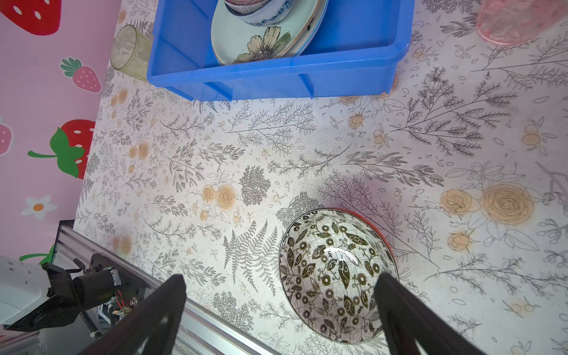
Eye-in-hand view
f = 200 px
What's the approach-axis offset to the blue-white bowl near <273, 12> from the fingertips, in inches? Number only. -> 10.1
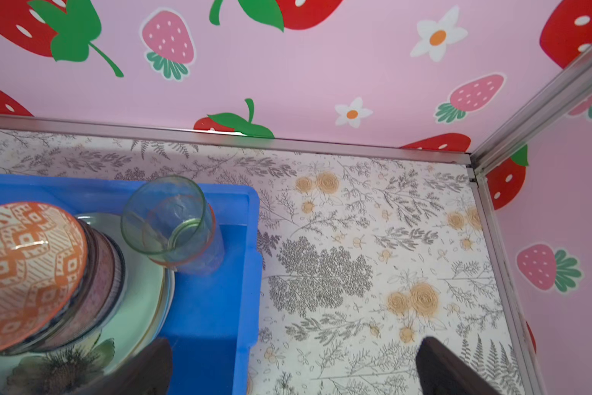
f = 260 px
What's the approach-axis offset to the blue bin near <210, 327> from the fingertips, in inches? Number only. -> 6.9
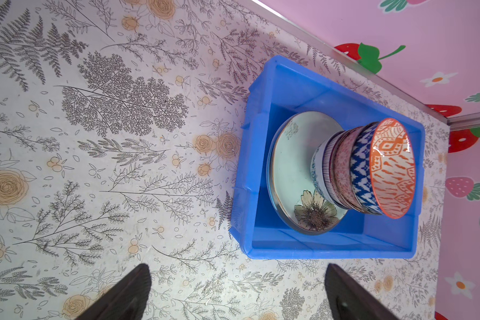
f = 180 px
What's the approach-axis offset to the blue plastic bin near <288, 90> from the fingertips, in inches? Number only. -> 9.9
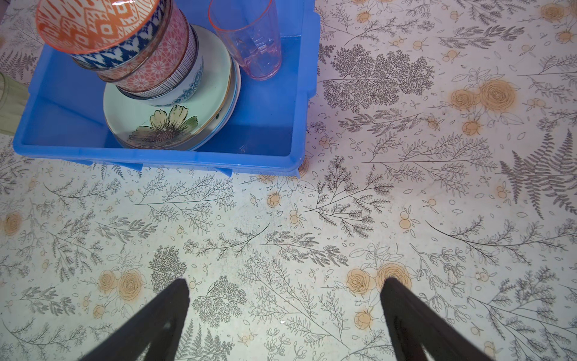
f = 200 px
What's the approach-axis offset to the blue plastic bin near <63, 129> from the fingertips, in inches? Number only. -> 9.0
